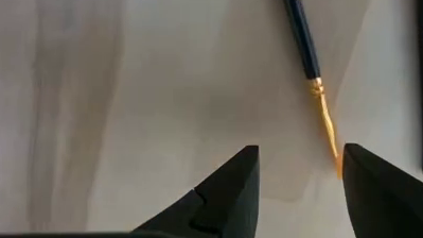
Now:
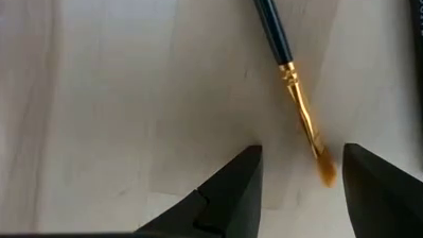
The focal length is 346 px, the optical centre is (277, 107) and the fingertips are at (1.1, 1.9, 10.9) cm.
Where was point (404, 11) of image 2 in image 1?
[414, 36]
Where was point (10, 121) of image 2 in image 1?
[70, 122]
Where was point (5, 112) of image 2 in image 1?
[67, 114]
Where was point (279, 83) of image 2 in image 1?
[307, 94]
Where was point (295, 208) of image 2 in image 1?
[312, 201]
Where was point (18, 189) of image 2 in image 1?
[72, 187]
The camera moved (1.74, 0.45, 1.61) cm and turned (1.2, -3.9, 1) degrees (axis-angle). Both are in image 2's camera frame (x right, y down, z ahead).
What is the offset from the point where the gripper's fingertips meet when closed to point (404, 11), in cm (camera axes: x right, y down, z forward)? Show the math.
Match in image 1: (414, 36)
Lens distortion: small
With the camera's turn undone = (414, 36) rotated by (-1.2, 3.9, -1) degrees = (440, 39)
Parallax in x = 440 − 404 = 36 px
Pixels from centre = 440 − 277 = 163 px
Depth = (focal length × move right − pixels from centre × move ahead) ÷ parallax = (346 × 1.74 − 163 × 1.61) ÷ 36 = (602.04 − 262.43) ÷ 36 = 339.61 ÷ 36 = 9.4 cm
Right of the camera = (x − centre x) × depth ÷ focal length = (404 − 277) × 9.4 ÷ 346 = 3.5 cm
Down from the camera = (y − centre y) × depth ÷ focal length = (11 − 107) × 9.4 ÷ 346 = -2.6 cm
From the fingertips = (right, down, depth) − fingertips = (3.5, -2.6, 9.4) − (1.1, 1.9, 10.9) = (2.4, -4.5, -1.5) cm
If I closed now, would that point be between the fingertips? no
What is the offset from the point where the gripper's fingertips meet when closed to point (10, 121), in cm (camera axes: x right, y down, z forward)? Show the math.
Match in image 1: (70, 122)
Lens distortion: small
With the camera's turn undone = (70, 122) rotated by (-1.2, 3.9, -1) degrees = (101, 132)
Parallax in x = 101 − 10 = 91 px
Pixels from centre = 101 − 277 = -176 px
Depth = (focal length × move right − pixels from centre × move ahead) ÷ parallax = (346 × 1.74 − (-176) × 1.61) ÷ 91 = (602.04 − (-283.36)) ÷ 91 = 885.4 ÷ 91 = 9.7 cm
Right of the camera = (x − centre x) × depth ÷ focal length = (10 − 277) × 9.7 ÷ 346 = -7.5 cm
Down from the camera = (y − centre y) × depth ÷ focal length = (121 − 107) × 9.7 ÷ 346 = 0.4 cm
From the fingertips = (right, down, depth) − fingertips = (-7.5, 0.4, 9.7) − (1.1, 1.9, 10.9) = (-8.6, -1.5, -1.2) cm
If I closed now, would that point be between the fingertips? no
